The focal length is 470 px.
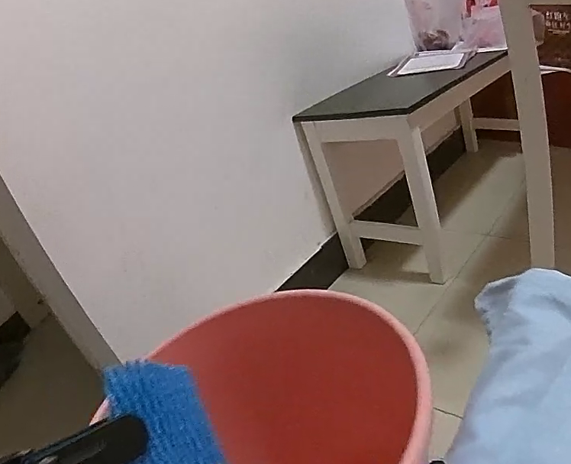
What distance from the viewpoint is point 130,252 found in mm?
845

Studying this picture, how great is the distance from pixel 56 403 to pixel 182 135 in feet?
2.939

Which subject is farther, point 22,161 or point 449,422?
point 449,422

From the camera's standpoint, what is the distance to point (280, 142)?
109.8cm

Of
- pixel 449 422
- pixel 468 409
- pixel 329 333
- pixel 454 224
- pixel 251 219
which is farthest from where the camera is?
pixel 454 224

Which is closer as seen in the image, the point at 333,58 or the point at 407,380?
the point at 407,380

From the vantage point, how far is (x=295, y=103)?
1120 millimetres

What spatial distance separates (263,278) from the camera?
1.090 metres

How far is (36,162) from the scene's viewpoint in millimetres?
707

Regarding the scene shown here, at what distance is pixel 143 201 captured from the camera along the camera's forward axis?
33.74 inches

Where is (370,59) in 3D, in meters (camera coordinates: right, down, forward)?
(0.233, -0.522, 1.316)

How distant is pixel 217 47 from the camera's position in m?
0.943

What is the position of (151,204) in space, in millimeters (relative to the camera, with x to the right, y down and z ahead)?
(-252, -60, 872)

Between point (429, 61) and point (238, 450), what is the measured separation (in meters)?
1.263

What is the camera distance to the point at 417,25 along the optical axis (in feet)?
4.821

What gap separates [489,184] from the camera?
1.475 metres

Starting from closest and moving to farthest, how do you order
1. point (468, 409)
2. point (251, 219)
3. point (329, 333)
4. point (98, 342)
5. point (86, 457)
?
point (86, 457)
point (468, 409)
point (329, 333)
point (98, 342)
point (251, 219)

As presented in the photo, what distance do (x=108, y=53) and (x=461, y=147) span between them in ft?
4.536

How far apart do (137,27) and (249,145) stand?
364mm

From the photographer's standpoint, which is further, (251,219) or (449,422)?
(251,219)

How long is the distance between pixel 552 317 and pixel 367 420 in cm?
14.4

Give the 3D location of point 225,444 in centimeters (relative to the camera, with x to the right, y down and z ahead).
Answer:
(-5.2, 17.0, 35.2)

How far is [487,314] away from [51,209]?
694 mm
